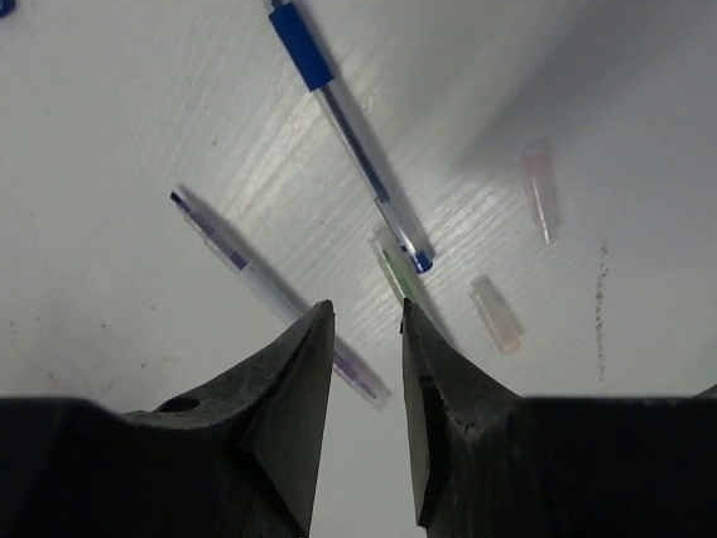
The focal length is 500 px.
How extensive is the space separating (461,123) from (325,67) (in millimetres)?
53

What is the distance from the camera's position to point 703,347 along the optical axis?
0.651 ft

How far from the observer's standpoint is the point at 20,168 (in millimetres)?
245

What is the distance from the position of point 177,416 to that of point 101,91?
0.191 meters

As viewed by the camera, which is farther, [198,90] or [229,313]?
[229,313]

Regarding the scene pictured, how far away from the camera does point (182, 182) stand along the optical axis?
0.225 meters

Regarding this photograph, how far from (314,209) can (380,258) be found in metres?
0.035

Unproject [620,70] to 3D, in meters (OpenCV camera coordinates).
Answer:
(0.087, -0.066, 0.157)

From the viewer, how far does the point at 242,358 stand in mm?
271

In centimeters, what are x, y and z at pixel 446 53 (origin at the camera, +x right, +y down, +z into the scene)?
(3.1, -7.5, 16.9)

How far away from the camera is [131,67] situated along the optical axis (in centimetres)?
20.3

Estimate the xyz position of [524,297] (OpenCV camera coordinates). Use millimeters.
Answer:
(71, 12, 208)

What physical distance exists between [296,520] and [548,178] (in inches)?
5.71

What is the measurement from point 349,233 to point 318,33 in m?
0.080

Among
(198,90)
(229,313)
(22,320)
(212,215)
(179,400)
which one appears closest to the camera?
(179,400)

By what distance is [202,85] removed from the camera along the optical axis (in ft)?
0.651

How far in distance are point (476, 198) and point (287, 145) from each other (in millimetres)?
79

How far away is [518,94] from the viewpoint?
0.170 metres

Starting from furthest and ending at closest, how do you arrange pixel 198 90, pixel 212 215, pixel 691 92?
pixel 212 215 → pixel 198 90 → pixel 691 92

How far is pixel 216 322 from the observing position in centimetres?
26.3

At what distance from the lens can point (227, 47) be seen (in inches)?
7.41

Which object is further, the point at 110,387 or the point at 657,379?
the point at 110,387

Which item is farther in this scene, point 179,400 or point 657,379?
point 657,379
